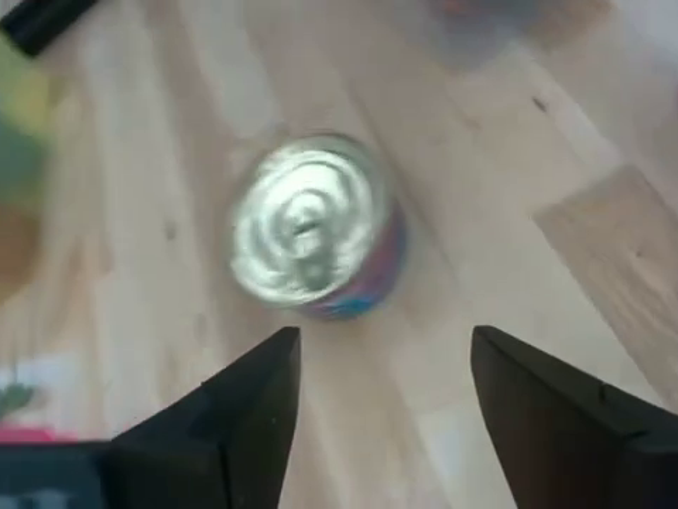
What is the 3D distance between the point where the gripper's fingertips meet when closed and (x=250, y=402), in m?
0.049

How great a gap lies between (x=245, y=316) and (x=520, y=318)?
146 mm

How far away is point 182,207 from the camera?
0.313 meters

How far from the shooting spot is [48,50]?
0.493m

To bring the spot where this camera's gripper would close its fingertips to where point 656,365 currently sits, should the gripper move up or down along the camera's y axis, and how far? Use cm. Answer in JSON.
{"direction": "down", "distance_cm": 2.1}

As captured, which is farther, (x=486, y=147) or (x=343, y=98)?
(x=343, y=98)

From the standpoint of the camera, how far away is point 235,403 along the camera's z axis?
0.221 feet

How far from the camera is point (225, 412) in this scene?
65mm

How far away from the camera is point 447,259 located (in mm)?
216

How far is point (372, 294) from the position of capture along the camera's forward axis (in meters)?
0.213

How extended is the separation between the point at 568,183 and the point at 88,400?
0.994ft

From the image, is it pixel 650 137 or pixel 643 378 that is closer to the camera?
pixel 643 378

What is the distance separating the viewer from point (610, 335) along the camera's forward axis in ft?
0.573

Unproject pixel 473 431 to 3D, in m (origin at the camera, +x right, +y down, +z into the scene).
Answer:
(0.056, 0.073, 0.186)

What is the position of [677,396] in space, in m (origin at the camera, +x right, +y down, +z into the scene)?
(0.122, 0.051, 0.159)

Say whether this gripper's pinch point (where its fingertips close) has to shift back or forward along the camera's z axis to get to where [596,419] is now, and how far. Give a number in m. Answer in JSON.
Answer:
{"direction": "back", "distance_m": 0.047}

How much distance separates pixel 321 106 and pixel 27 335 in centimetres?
27.3

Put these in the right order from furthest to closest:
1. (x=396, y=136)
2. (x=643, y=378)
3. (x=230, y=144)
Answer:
(x=230, y=144) > (x=396, y=136) > (x=643, y=378)

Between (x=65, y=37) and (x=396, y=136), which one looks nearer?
(x=396, y=136)

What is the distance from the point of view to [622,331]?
174mm

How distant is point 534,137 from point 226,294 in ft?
0.609

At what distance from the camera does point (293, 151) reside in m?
0.220

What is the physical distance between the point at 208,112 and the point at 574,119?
243 mm

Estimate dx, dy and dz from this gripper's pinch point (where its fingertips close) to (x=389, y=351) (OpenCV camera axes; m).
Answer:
(0.010, 0.025, 0.104)

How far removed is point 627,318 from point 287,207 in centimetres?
15.0

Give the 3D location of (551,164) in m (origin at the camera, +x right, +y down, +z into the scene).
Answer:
(0.098, -0.041, 0.208)

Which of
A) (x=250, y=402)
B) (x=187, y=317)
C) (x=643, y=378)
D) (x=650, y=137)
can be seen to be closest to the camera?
(x=250, y=402)
